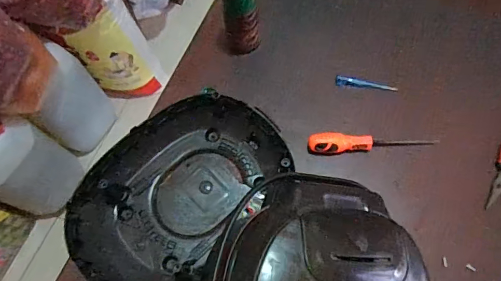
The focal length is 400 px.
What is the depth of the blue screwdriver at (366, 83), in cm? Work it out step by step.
Opposite edges: (334, 80), (397, 89)
True span across the line of sight ≈ 11.4 cm
Span in pixels = √((397 − 334)² + (89 − 80)²) = 64 px
Depth = focal length × true span / span in pixels = 400 × 11.4 / 64 = 71.2 cm
